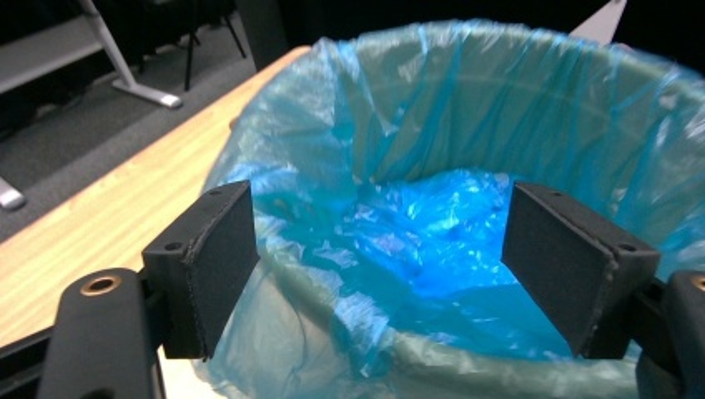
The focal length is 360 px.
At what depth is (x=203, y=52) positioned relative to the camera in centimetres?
220.1

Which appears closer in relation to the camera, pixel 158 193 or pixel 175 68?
pixel 158 193

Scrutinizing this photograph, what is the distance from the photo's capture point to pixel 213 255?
0.08 m

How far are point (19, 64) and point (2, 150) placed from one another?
1.303 feet

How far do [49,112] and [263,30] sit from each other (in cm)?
124.1

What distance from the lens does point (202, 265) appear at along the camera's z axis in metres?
0.07

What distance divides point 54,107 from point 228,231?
2.38 metres

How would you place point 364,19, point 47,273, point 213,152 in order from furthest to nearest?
1. point 364,19
2. point 213,152
3. point 47,273

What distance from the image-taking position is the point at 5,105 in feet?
5.51

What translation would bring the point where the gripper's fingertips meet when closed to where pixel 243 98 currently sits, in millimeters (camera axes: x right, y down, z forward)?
(-183, -162, 459)

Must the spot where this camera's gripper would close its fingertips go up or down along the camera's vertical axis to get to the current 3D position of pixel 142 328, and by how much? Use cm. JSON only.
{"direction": "down", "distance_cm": 1.8}

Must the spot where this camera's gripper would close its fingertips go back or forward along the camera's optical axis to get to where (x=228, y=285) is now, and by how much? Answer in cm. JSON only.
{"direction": "back", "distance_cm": 2.5}

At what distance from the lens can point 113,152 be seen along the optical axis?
1584 millimetres

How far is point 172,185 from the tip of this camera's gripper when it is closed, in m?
0.40

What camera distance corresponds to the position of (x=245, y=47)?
2161mm

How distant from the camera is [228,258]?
8.6cm

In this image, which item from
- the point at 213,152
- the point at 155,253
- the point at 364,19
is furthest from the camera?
the point at 364,19

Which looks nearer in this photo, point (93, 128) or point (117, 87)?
point (93, 128)

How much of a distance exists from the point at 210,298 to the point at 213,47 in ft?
8.26

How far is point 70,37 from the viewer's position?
171.1cm

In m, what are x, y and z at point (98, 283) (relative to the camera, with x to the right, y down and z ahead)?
(-0.048, 0.016, 0.068)

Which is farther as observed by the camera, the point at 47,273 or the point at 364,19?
the point at 364,19

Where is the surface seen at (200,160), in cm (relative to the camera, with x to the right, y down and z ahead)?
(-19.8, -5.1, 46.8)

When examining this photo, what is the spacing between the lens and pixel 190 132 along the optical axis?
1.684ft

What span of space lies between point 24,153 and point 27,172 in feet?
0.51

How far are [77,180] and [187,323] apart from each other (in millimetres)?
1771

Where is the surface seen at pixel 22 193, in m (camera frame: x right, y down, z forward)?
(-1.307, -0.025, 1.417)
